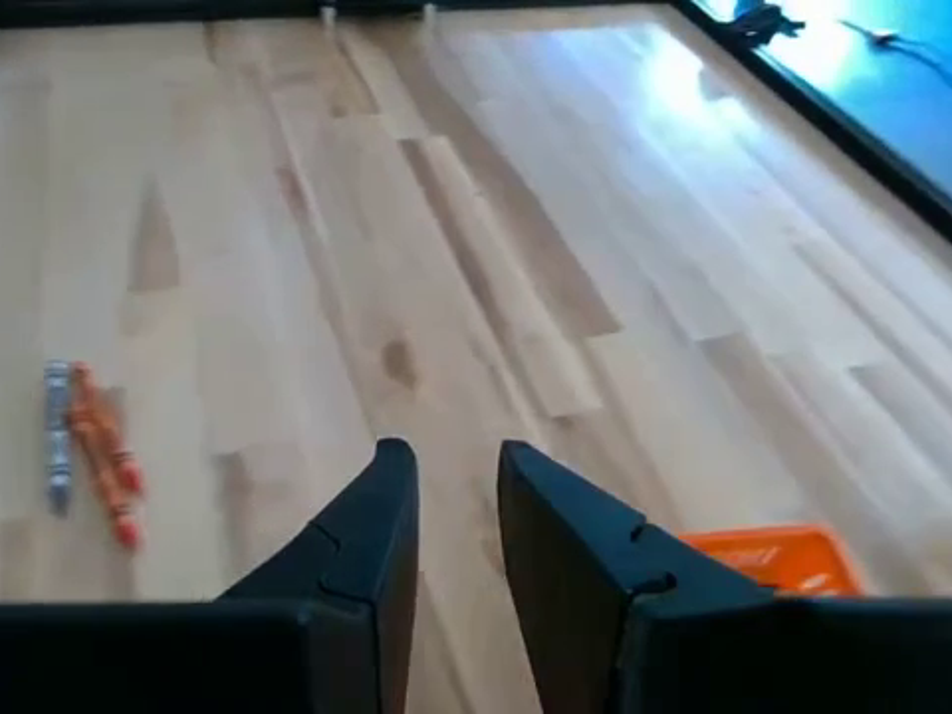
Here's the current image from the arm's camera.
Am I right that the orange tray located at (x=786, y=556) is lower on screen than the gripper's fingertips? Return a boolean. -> True
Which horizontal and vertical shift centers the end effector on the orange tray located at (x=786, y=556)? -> 6.1 in to the right, 4.9 in down
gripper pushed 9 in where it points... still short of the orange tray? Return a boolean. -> False
